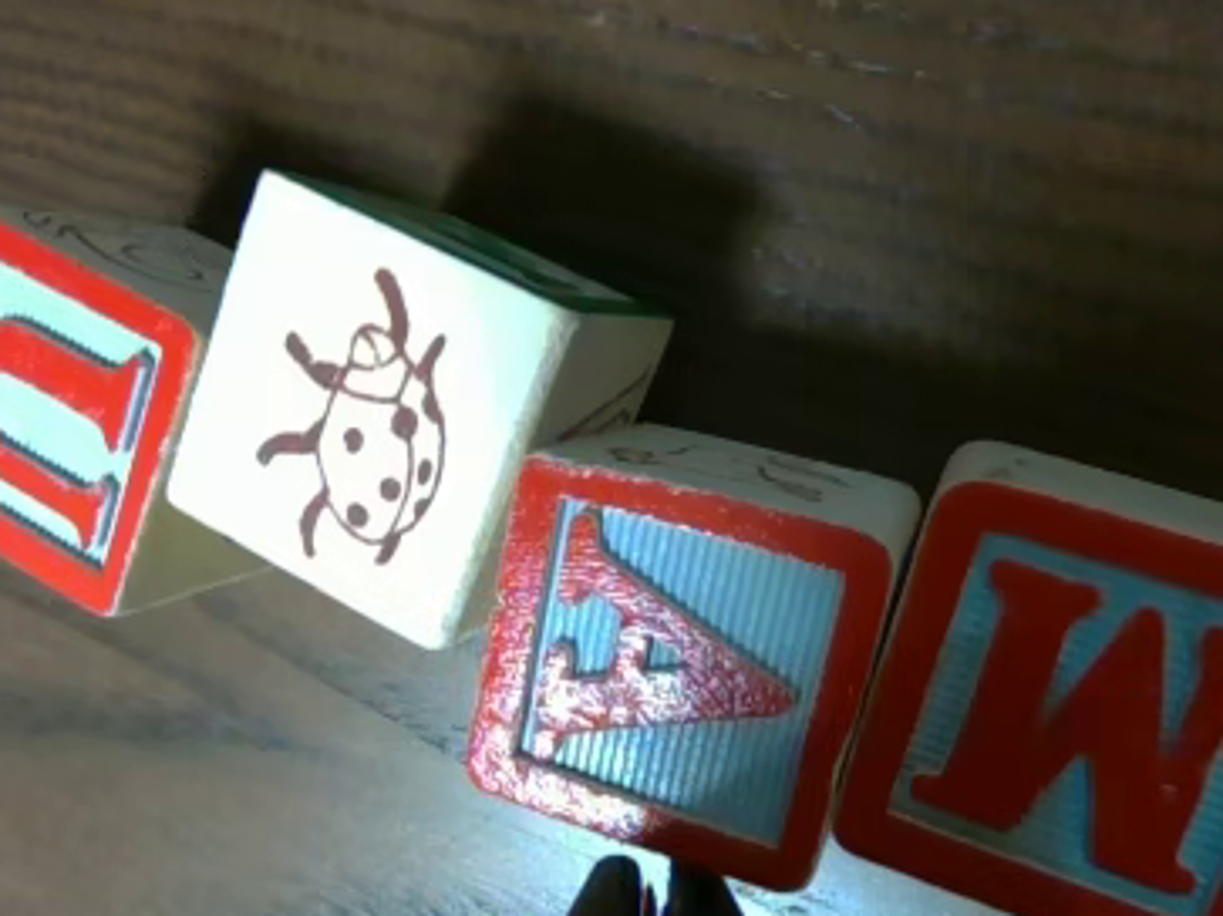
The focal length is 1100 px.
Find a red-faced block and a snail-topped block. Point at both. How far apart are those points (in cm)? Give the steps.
Red-faced block: at (1140, 651), depth ≈ 7.2 cm
Snail-topped block: at (699, 553), depth ≈ 8.0 cm
Offset in the image plane ≈ 2.9 cm
Depth offset = 8.0 - 7.2 = 0.8 cm
Straight-line distance = √(offset in the image plane² + depth offset²) = √(2.9² + 0.8²) = 3.0 cm
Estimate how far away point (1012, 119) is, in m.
0.097
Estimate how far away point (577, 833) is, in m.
0.123
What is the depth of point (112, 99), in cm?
12.6
